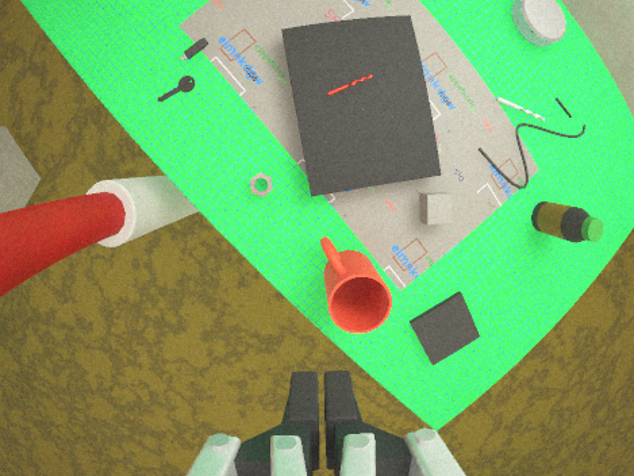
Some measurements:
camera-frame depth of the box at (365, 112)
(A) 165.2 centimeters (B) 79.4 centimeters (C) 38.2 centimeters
C
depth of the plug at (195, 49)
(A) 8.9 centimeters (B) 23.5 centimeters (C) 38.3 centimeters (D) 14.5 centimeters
C
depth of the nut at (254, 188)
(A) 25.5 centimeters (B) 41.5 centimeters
B
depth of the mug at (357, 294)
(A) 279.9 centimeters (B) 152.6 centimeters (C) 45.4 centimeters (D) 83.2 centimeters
C
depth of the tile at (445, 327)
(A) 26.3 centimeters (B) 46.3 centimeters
B
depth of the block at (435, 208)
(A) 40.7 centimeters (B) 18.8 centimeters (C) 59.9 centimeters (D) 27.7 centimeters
A
